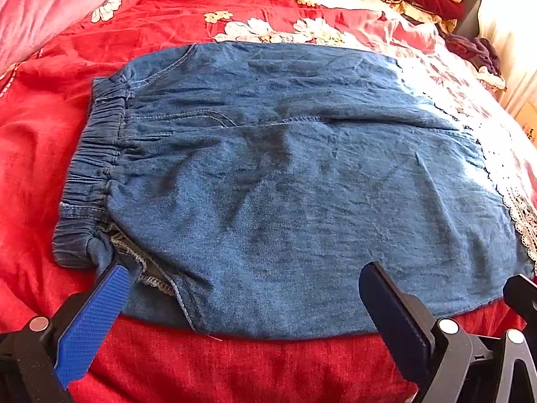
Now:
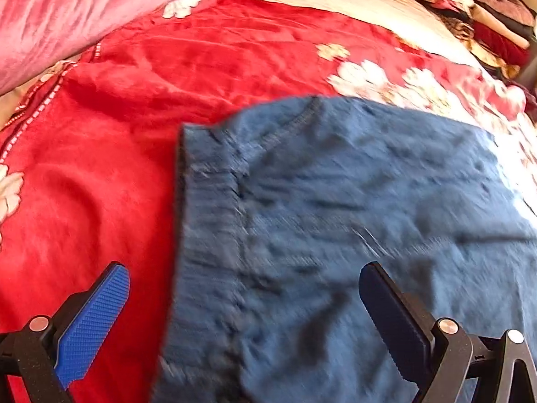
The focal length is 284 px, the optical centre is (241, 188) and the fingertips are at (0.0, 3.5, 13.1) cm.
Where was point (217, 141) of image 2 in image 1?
[113, 82]
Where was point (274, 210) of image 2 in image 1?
[147, 111]
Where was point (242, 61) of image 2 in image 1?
[141, 36]
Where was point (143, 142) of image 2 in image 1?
[71, 101]
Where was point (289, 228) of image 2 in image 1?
[157, 119]
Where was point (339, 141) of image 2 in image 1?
[205, 67]
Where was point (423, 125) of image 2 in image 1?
[298, 52]
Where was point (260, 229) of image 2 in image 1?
[134, 121]
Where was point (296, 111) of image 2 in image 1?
[175, 56]
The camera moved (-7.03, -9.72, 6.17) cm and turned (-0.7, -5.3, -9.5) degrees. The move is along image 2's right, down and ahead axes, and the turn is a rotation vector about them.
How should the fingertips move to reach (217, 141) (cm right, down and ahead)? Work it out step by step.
In image 1: (113, 82)
Lens distortion: too large to triangulate
Depth ≈ 20.4 cm
Right of the camera = (x − centre x) × depth / focal length = (217 − 241) × 20.4 / 284 = -1.7 cm
Down from the camera = (y − centre y) × depth / focal length = (141 − 188) × 20.4 / 284 = -3.4 cm
Offset = (right, down, depth) − fingertips = (-1.7, -3.4, 20.4) − (0.0, 3.5, 13.1) = (-1.7, -6.9, 7.3) cm
Between the fingers? no
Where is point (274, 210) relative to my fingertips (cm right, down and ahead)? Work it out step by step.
In image 1: (147, 111)
Lens distortion: too large to triangulate
Depth ≈ 17.9 cm
Right of the camera = (x − centre x) × depth / focal length = (274 − 241) × 17.9 / 284 = 2.1 cm
Down from the camera = (y − centre y) × depth / focal length = (210 − 188) × 17.9 / 284 = 1.4 cm
Offset = (right, down, depth) − fingertips = (2.1, 1.4, 17.9) − (0.0, 3.5, 13.1) = (2.1, -2.1, 4.8) cm
Between the fingers? no
